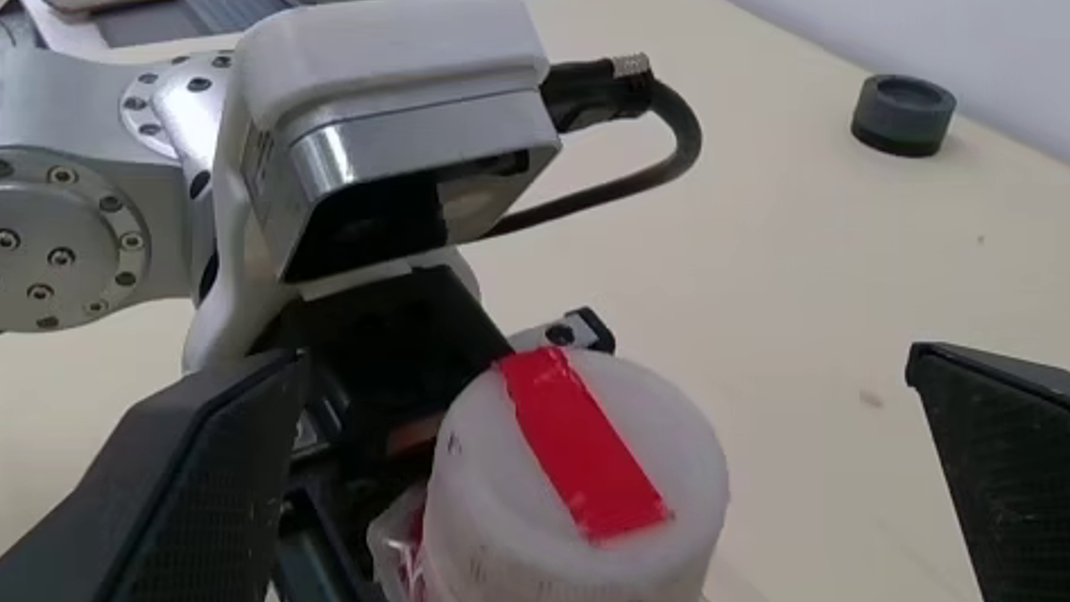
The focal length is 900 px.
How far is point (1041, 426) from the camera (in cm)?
7.9
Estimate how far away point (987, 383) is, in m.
0.089
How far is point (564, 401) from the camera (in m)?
0.122
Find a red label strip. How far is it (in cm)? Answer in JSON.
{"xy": [602, 483], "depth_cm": 11.3}
